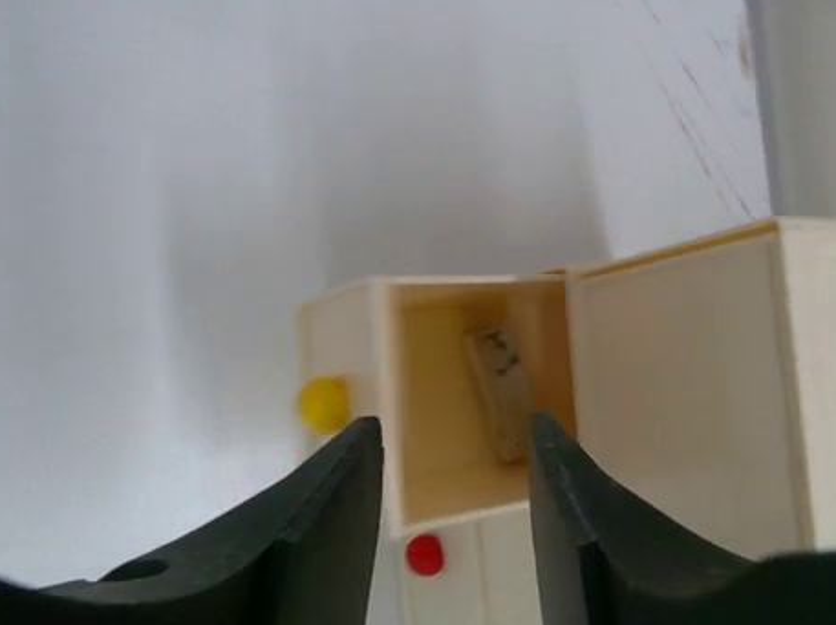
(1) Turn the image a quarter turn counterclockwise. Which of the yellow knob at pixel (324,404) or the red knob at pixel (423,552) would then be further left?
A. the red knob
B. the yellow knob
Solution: B. the yellow knob
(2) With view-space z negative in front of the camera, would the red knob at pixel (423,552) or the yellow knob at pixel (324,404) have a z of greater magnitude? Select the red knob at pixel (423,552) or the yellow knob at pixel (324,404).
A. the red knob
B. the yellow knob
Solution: A. the red knob
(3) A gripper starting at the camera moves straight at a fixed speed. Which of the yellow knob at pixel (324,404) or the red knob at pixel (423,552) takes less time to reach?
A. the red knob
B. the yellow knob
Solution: B. the yellow knob
